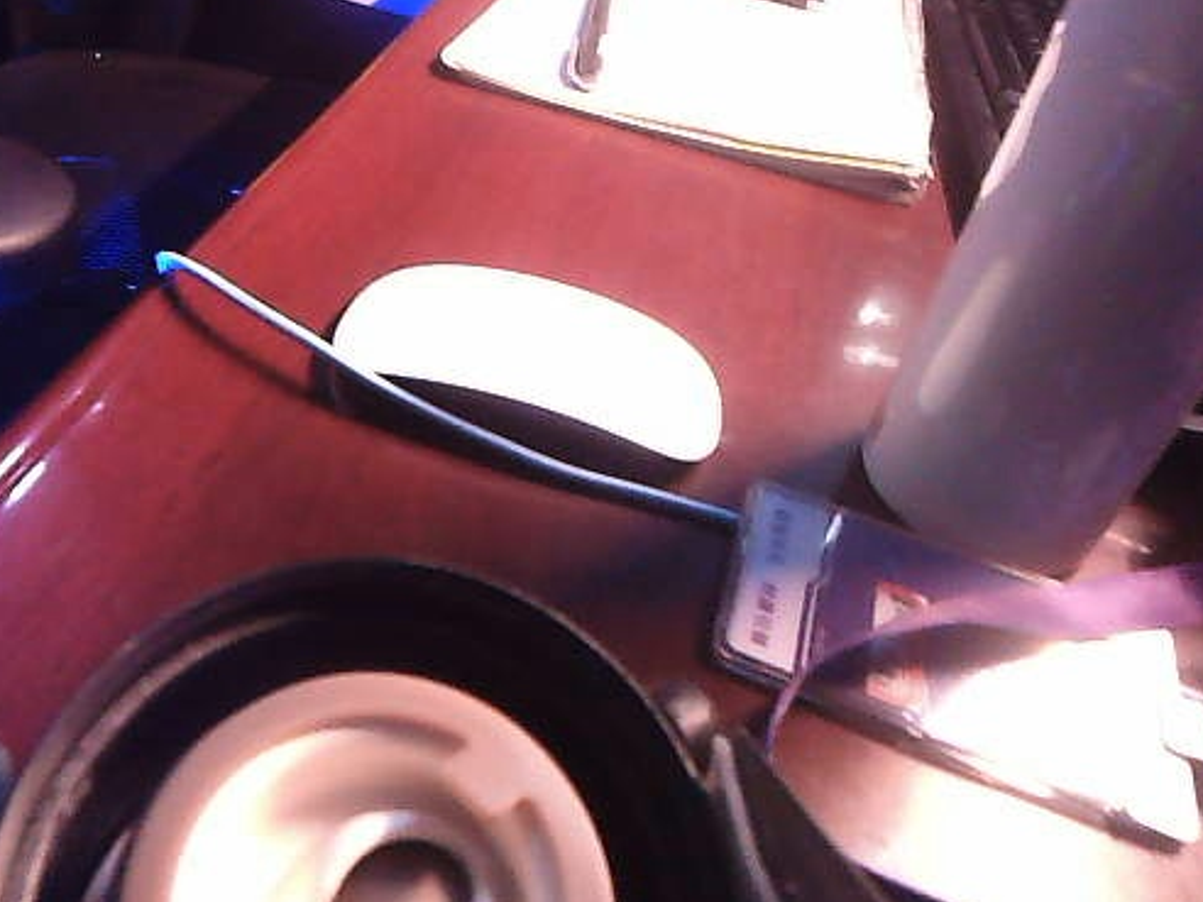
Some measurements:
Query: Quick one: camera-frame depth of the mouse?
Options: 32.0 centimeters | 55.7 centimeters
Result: 32.0 centimeters
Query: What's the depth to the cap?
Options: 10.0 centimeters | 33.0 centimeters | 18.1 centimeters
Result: 10.0 centimeters
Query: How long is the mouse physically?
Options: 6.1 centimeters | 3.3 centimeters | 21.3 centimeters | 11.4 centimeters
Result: 11.4 centimeters
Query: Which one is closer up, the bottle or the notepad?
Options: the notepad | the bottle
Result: the bottle
